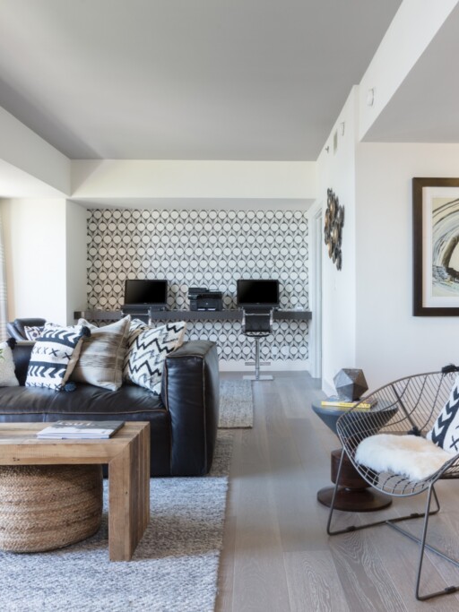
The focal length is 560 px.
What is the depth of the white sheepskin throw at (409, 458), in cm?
213.5
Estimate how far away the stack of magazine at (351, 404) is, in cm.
256.2
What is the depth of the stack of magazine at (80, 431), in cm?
222.3
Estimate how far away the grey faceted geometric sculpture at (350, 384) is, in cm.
273.2
